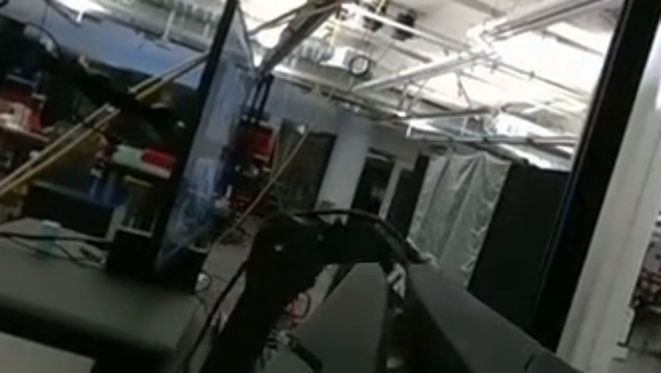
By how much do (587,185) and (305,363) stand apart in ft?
1.98

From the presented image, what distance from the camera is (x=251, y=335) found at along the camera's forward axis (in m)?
0.66

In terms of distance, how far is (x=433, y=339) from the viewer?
0.269 feet

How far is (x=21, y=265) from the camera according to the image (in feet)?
3.62

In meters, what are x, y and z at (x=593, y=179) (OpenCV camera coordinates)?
(0.252, -0.007, 0.618)

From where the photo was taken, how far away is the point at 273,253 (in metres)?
0.64

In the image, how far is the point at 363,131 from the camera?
4814 mm

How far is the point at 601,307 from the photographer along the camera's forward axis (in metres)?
3.56

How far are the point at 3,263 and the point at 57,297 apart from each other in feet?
0.53

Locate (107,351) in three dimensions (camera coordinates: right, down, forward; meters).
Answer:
(-0.321, 0.237, 0.933)

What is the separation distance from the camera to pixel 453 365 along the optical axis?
2.91 inches

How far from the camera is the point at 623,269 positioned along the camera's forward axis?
3.53 meters

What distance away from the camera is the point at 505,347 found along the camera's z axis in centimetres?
7.4

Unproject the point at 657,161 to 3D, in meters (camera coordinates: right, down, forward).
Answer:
(1.765, -0.136, 3.464)
